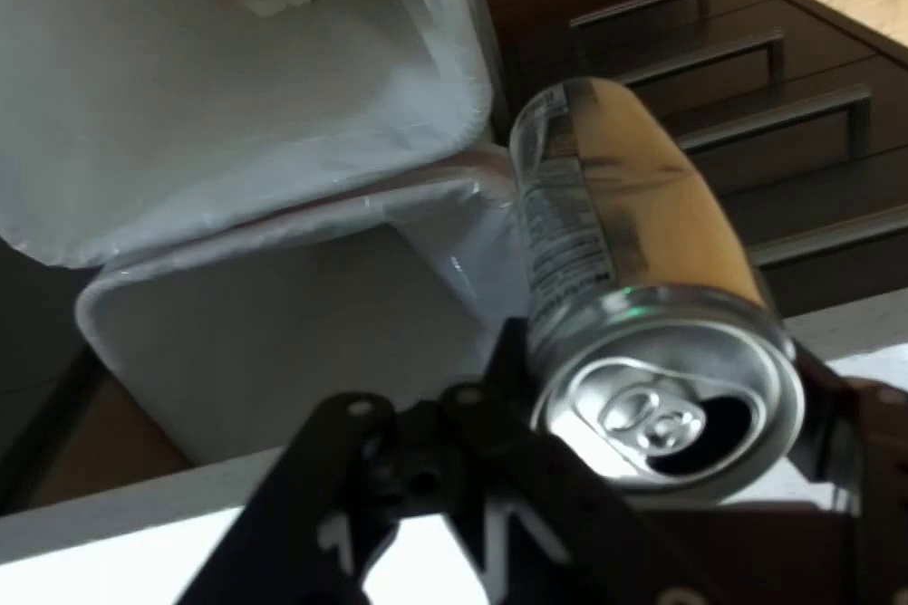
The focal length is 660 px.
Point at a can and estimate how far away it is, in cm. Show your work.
Position in the image: (661, 352)
Opposite edges: (531, 298), (756, 281)
Size in the image = √((756 − 531)² + (298 − 281)²) = 226 px
Physical size ≈ 4.8 cm
Distance = focal length × physical size ÷ size in the image = 660 × 4.8 ÷ 226 = 14.0 cm
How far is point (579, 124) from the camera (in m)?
0.204
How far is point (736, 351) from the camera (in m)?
0.136
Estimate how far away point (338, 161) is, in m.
0.477
